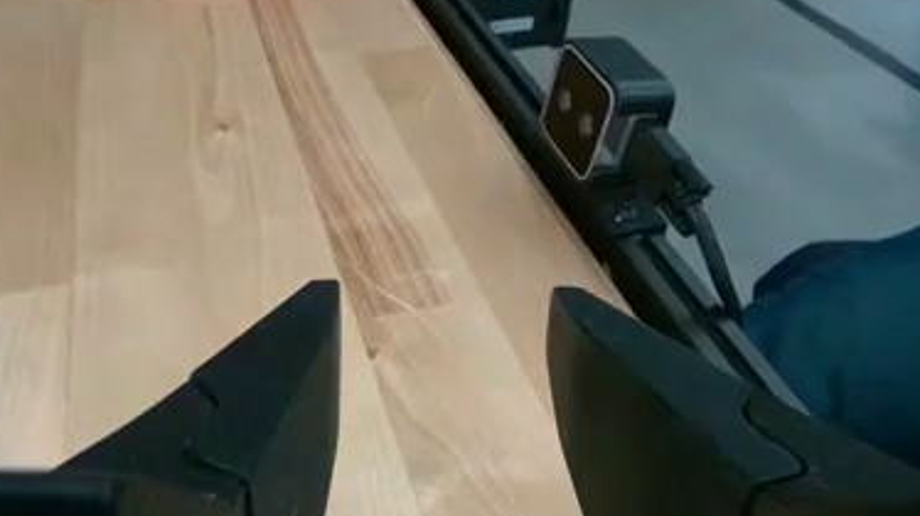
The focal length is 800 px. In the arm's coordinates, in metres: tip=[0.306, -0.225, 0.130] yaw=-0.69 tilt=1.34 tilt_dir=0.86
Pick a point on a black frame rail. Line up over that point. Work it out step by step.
Black frame rail: at (505, 70)
Spot straight below the gripper: below the picture
Offset right in the picture ≈ 0.068 m
Offset up in the picture ≈ 0.283 m
Picture right, in the arm's axes = (cos(yaw), sin(yaw)) = (cos(-0.69), sin(-0.69)) = (0.771, -0.637)
Picture up, in the arm's axes = (-sin(yaw), cos(yaw)) = (0.637, 0.771)
Move = offset right × picture right + offset up × picture up = 0.068 × (0.771, -0.637) + 0.283 × (0.637, 0.771) = (0.233, 0.175) m
New position = tip + move = (0.306, -0.225) + (0.233, 0.175) = (0.539, -0.050) m
Distance to move = √(0.233² + 0.175²) = 0.291 m
Lined up before the move (within 0.02 m)? 0.291 ≥ 0.02, so no
